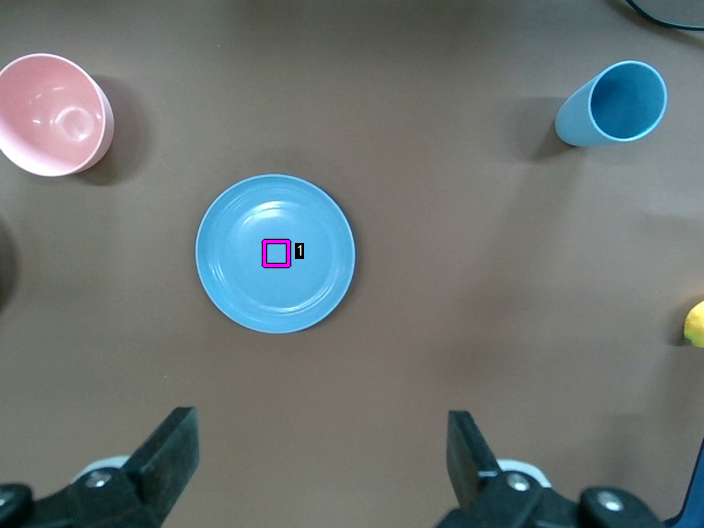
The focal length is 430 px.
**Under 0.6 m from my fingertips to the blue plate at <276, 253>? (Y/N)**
Y

